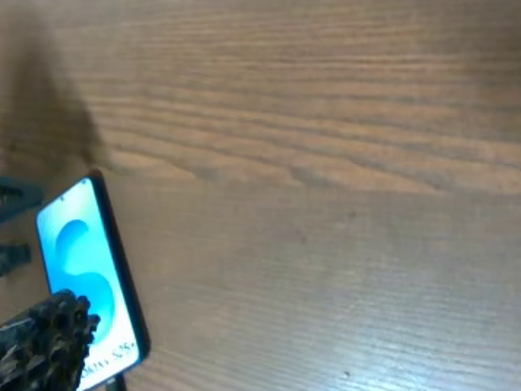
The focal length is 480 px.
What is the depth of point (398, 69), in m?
0.314
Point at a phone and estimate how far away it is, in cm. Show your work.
Position in the image: (76, 226)
Opposite edges: (66, 191), (115, 373)
Apparent size = √((115 − 66)² + (373 − 191)²) = 188 px
Real size ≈ 15.3 cm
Depth = focal length × real size / apparent size = 480 × 15.3 / 188 = 39.1 cm
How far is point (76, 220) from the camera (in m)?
0.391
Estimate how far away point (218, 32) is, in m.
0.384
